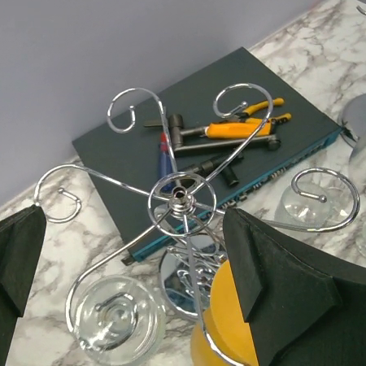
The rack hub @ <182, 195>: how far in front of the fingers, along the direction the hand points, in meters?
Around 0.068 m.
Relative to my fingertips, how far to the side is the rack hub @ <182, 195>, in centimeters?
3.4 cm to the right.
